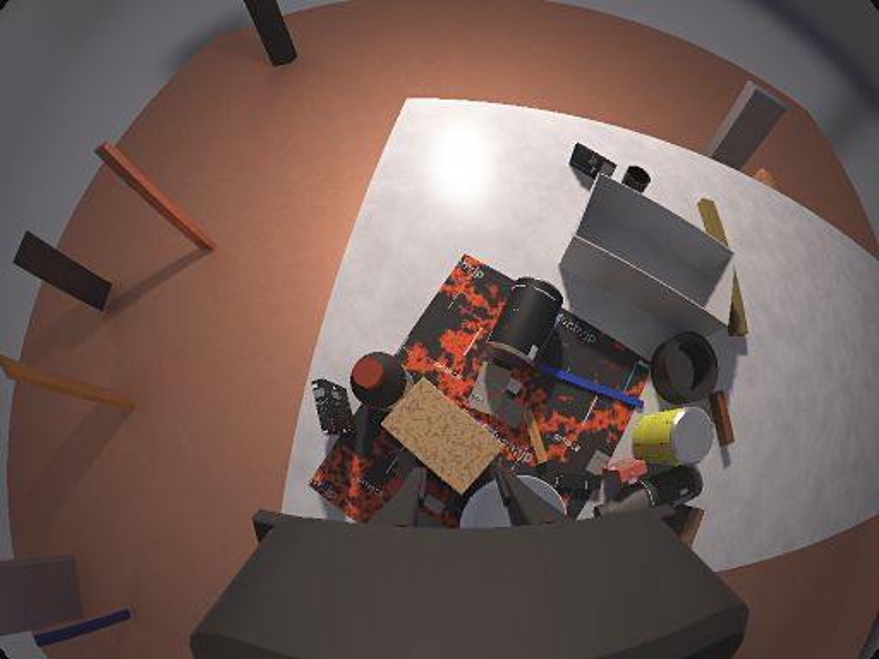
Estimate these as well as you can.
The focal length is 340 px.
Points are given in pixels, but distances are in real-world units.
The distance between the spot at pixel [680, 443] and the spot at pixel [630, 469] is 73 millimetres.
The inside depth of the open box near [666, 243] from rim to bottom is 88 millimetres.
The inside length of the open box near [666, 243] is 273 millimetres.
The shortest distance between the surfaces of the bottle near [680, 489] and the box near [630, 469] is 16 millimetres.
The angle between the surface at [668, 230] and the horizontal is 90°.
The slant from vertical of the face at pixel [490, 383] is 90°.
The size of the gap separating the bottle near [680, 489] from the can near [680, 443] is 14 millimetres.
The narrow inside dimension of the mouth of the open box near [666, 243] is 144 millimetres.
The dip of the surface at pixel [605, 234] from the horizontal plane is 0°.
